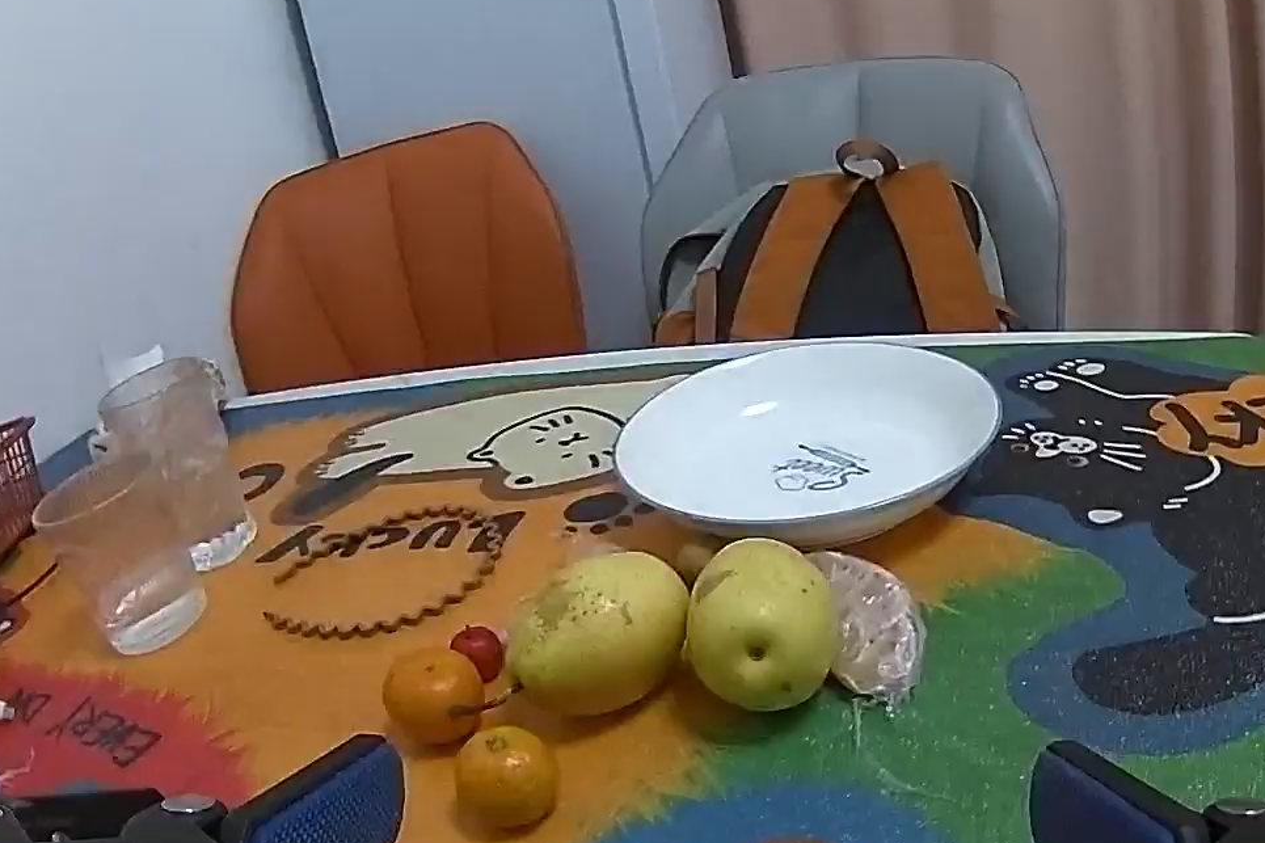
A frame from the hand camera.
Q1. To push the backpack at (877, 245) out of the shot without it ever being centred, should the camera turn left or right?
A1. left

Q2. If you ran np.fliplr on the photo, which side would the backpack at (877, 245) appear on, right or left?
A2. left

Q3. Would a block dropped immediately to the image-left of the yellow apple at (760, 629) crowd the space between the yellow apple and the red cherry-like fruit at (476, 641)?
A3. yes

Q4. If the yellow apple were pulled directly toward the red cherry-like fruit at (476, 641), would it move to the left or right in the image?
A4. left

